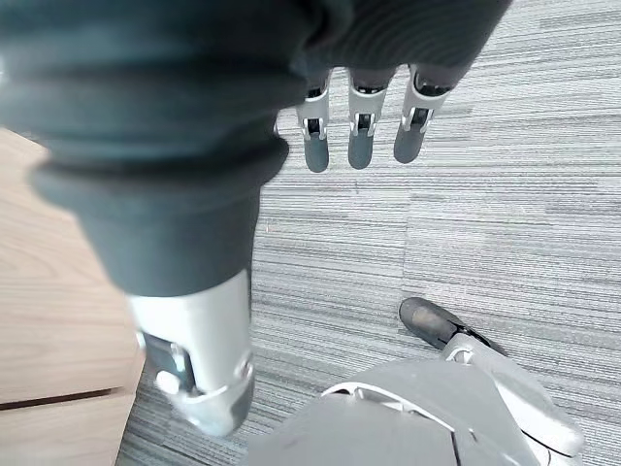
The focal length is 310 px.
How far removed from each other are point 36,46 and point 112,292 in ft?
1.729

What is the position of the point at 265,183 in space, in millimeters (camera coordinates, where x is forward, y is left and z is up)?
(64, 6, 14)

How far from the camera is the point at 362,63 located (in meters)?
0.078

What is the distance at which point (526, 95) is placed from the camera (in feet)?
1.831

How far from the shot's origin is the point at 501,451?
12.2 centimetres

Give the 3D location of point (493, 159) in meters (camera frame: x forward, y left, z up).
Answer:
(0.554, -0.356, 0.159)

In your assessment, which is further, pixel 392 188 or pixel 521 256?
pixel 392 188

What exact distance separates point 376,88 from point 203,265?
0.118m

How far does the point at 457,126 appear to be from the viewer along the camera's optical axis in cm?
59.1

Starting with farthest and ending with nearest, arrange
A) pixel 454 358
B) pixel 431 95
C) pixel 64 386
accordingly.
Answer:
pixel 64 386 → pixel 454 358 → pixel 431 95

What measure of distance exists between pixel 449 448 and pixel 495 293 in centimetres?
47.2

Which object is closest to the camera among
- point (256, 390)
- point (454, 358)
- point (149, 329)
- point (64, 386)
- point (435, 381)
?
point (149, 329)

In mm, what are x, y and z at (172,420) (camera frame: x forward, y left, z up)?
(593, 238, -333)

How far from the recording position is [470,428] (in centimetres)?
13.2

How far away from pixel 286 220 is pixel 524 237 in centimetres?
42.5

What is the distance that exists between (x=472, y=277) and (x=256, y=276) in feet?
1.301

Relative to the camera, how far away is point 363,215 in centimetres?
60.5

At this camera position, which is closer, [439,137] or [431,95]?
[431,95]

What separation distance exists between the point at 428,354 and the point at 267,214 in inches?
16.16

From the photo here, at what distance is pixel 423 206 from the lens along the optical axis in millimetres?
574

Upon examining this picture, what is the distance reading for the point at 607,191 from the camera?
0.485 metres

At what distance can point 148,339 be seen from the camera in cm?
7.5
